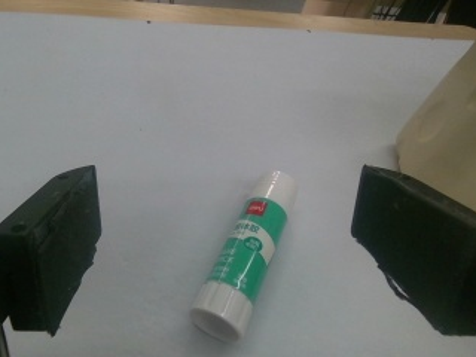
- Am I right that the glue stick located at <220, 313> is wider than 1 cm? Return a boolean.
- True
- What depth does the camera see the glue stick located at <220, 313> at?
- 133 mm
